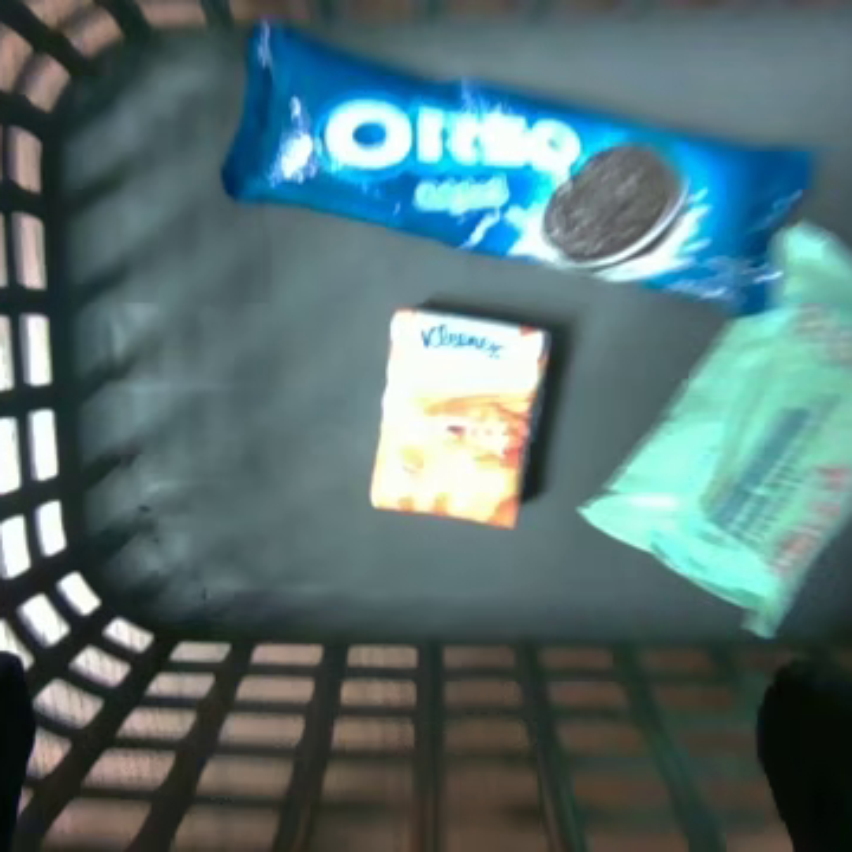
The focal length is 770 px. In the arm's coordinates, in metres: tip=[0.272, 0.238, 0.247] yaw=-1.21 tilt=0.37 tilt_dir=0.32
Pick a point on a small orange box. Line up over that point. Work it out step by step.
Small orange box: pixel (455, 415)
Spot straight below the gripper: (380, 479)
Offset right in the picture ≈ 0.026 m
Offset up in the picture ≈ 0.024 m
Picture right, in the arm's axes = (cos(yaw), sin(yaw)) = (cos(-1.21), sin(-1.21)) = (0.353, -0.936)
Picture up, in the arm's axes = (-sin(yaw), cos(yaw)) = (0.936, 0.353)
Move = offset right × picture right + offset up × picture up = 0.026 × (0.353, -0.936) + 0.024 × (0.936, 0.353) = (0.032, -0.016) m
Goal = tip + move = (0.272, 0.238) + (0.032, -0.016) = (0.304, 0.222) m
Distance to move = √(0.032² + (-0.016)²) = 0.036 m
Lined up already (within 0.02 m)? 0.036 ≥ 0.02, so no
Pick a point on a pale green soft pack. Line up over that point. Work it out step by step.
Pale green soft pack: pixel (791, 439)
Spot straight below the gripper: (380, 479)
Offset right in the picture ≈ 0.145 m
Offset up in the picture ≈ 0.018 m
Picture right, in the arm's axes = (cos(yaw), sin(yaw)) = (cos(-1.21), sin(-1.21)) = (0.353, -0.936)
Picture up, in the arm's axes = (-sin(yaw), cos(yaw)) = (0.936, 0.353)
Move = offset right × picture right + offset up × picture up = 0.145 × (0.353, -0.936) + 0.018 × (0.936, 0.353) = (0.068, -0.129) m
Goal = tip + move = (0.272, 0.238) + (0.068, -0.129) = (0.340, 0.109) m
Distance to move = √(0.068² + (-0.129)²) = 0.146 m
Lined up already (within 0.02 m)? 0.146 ≥ 0.02, so no
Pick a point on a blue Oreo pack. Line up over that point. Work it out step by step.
Blue Oreo pack: pixel (505, 176)
Spot straight below the gripper: (380, 479)
Offset right in the picture ≈ 0.042 m
Offset up in the picture ≈ 0.107 m
Picture right, in the arm's axes = (cos(yaw), sin(yaw)) = (cos(-1.21), sin(-1.21)) = (0.353, -0.936)
Picture up, in the arm's axes = (-sin(yaw), cos(yaw)) = (0.936, 0.353)
Move = offset right × picture right + offset up × picture up = 0.042 × (0.353, -0.936) + 0.107 × (0.936, 0.353) = (0.115, -0.002) m
Goal = tip + move = (0.272, 0.238) + (0.115, -0.002) = (0.387, 0.236) m
Distance to move = √(0.115² + (-0.002)²) = 0.115 m
Lined up already (within 0.02 m)? 0.115 ≥ 0.02, so no
